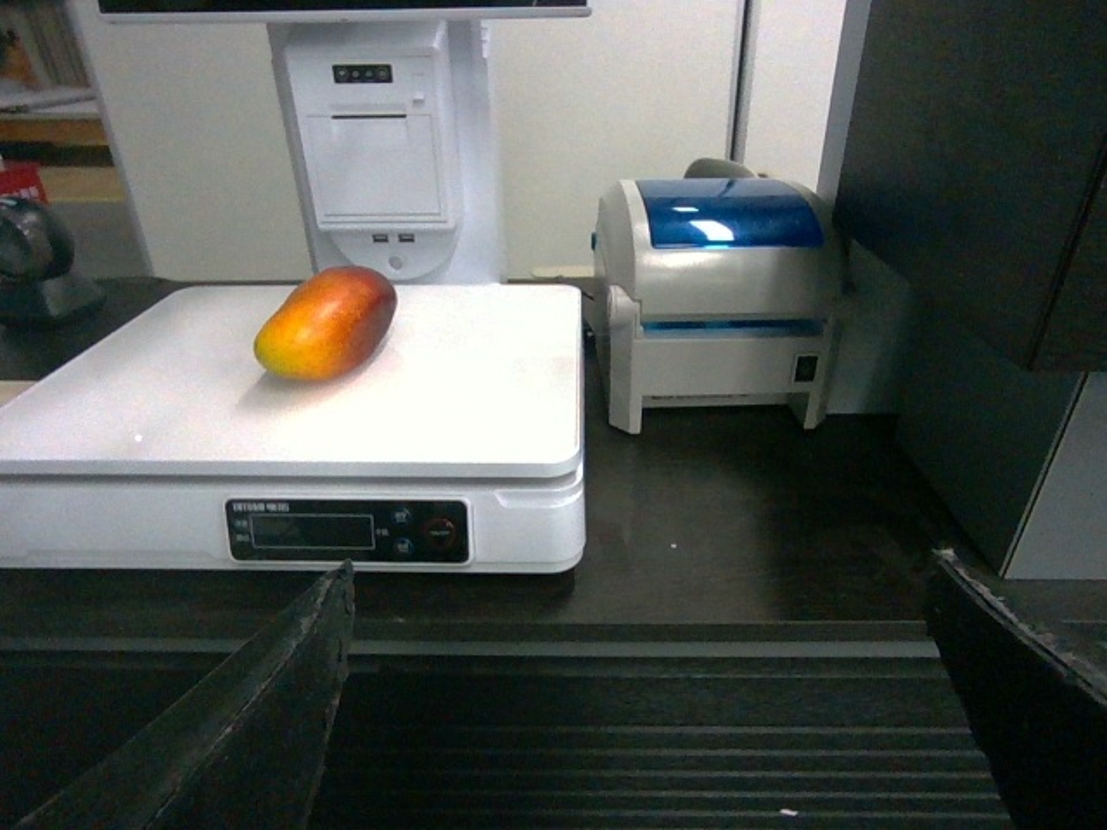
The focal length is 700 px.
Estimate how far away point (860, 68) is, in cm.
45.7
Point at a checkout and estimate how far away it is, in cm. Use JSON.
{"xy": [658, 728], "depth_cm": 42.0}
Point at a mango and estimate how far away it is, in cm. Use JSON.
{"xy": [326, 322], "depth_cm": 42.0}
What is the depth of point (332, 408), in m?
0.411
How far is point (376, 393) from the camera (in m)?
0.430
